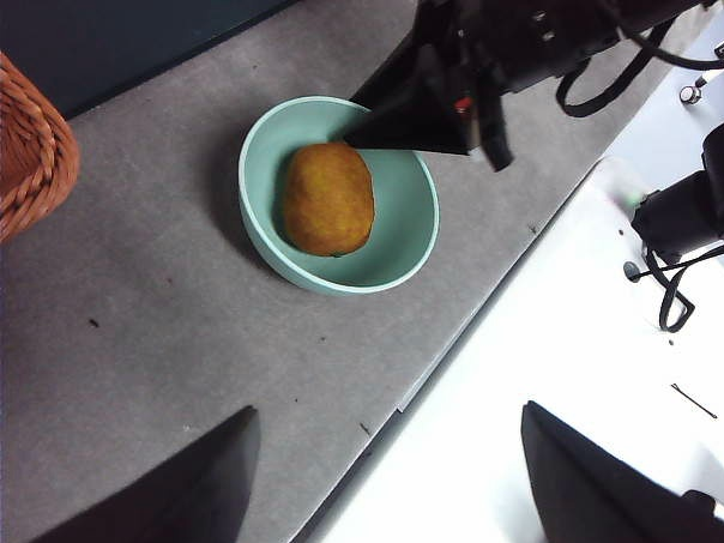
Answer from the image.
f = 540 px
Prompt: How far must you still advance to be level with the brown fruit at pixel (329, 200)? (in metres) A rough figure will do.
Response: roughly 0.20 m

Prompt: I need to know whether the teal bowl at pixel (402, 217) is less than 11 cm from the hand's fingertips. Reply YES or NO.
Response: NO

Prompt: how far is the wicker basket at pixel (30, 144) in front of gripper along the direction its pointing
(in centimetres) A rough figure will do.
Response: roughly 14 cm

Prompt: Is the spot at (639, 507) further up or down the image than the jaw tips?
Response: down

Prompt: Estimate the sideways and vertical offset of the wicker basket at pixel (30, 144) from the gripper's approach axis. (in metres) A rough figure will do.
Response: 0.16 m to the left and 0.05 m up

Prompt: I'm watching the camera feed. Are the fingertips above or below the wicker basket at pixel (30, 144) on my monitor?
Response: below

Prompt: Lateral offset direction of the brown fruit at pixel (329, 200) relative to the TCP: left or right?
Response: left

